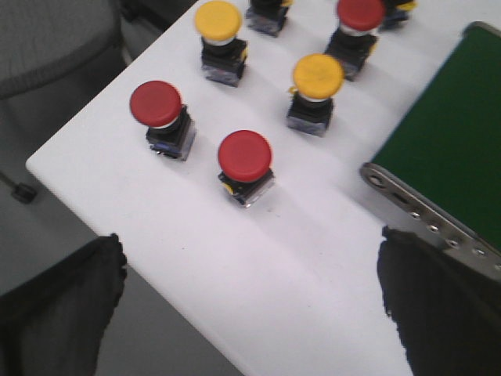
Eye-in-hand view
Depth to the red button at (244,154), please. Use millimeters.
265 millimeters.
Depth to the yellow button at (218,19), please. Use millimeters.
303 millimeters.
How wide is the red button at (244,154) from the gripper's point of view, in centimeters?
3.6 centimeters.
